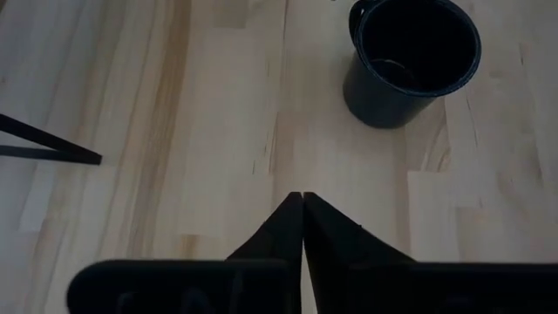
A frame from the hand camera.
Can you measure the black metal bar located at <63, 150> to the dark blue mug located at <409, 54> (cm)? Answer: Close to 34.7 cm.
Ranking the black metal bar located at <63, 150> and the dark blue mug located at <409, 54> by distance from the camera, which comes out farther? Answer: the dark blue mug
